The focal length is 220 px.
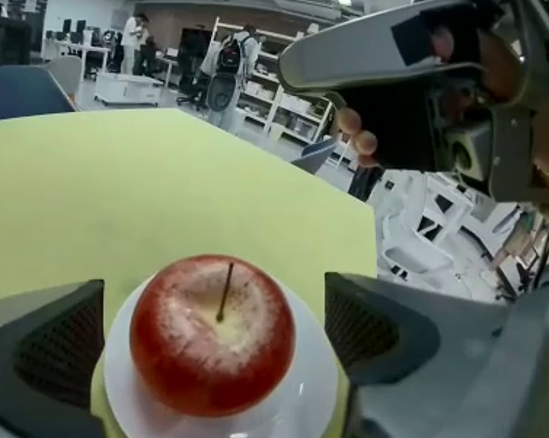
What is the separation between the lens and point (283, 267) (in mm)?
256

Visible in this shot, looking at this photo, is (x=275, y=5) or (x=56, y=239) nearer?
(x=56, y=239)

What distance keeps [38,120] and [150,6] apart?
682.8 cm

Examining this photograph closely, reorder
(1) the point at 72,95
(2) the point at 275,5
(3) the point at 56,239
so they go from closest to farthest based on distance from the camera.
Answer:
(3) the point at 56,239
(1) the point at 72,95
(2) the point at 275,5

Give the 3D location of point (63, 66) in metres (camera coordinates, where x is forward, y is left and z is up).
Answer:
(0.728, 1.256, 0.906)

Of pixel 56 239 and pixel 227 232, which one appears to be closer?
pixel 56 239

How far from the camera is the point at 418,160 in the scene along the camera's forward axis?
0.467 feet

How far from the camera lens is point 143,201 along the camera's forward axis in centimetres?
23.0

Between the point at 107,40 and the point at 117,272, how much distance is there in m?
5.548

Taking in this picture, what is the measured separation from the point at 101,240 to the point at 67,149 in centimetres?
19.3

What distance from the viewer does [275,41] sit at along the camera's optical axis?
11.872 feet

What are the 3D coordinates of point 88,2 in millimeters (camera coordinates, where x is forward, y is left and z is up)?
(2438, 4296, 5263)

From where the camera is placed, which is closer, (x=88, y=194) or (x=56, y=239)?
(x=56, y=239)

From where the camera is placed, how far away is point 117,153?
27.3cm

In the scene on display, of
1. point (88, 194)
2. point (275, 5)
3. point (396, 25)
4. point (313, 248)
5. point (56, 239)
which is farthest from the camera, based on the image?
point (275, 5)

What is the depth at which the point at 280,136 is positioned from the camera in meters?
4.135

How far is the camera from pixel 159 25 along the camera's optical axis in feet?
12.177

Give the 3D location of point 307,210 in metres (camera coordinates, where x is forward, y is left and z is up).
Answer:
(0.381, -0.056, 0.014)

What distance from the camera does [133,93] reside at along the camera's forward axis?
2.471 metres

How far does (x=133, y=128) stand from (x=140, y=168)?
6.30 inches

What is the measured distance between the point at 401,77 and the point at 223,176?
0.309 meters

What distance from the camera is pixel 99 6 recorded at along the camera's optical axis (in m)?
2.721

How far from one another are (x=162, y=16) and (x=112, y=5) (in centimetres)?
145.8
